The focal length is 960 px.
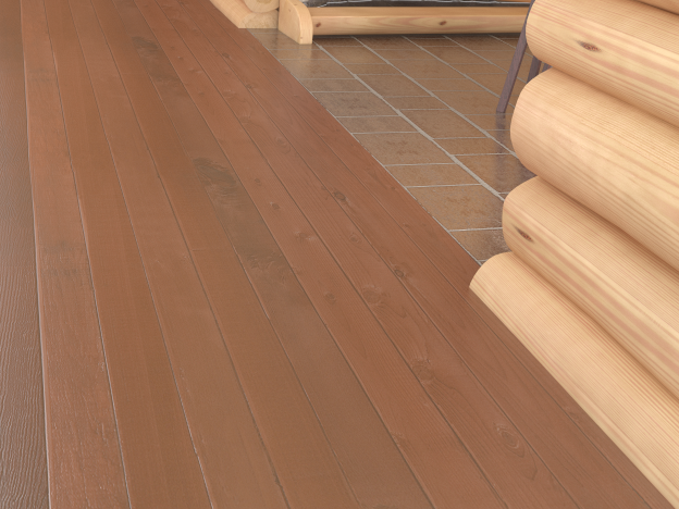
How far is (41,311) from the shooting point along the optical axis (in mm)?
3287

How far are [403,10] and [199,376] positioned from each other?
5.40 meters

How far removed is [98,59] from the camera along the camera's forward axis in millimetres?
6375

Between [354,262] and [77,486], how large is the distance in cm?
164

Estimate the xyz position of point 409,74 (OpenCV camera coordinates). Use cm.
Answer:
(49, -125, 667)

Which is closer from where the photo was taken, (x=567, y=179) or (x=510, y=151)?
(x=567, y=179)

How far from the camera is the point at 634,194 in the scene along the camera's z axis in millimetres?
2803

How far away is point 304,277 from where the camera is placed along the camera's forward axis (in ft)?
12.1

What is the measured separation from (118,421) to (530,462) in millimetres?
1175

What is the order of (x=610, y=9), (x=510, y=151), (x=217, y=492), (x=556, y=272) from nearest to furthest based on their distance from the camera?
(x=217, y=492) → (x=610, y=9) → (x=556, y=272) → (x=510, y=151)

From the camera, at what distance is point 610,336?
3.14 metres

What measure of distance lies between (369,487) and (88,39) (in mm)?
5129

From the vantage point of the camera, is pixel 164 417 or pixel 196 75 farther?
pixel 196 75

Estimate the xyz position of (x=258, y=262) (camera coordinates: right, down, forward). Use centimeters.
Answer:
(-32, 3, 378)

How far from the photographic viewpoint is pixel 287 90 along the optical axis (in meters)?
6.04

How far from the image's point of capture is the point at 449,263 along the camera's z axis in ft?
12.9

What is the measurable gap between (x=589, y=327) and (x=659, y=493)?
64cm

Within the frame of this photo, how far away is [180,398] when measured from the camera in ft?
9.50

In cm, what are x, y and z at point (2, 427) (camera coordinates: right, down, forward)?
(-94, 48, 269)

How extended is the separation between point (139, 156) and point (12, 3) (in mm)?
3788

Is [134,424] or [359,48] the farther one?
[359,48]

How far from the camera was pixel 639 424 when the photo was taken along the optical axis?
2.83 meters

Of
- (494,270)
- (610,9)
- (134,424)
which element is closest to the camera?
(134,424)
